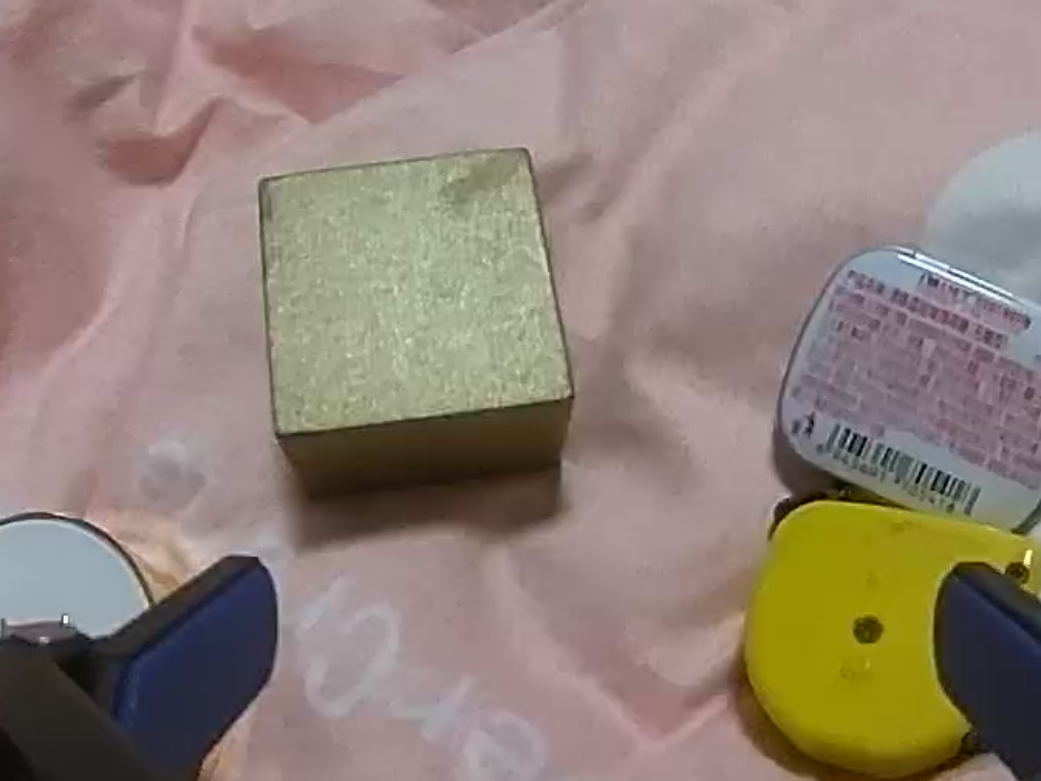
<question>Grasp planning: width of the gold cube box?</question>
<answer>56 mm.</answer>
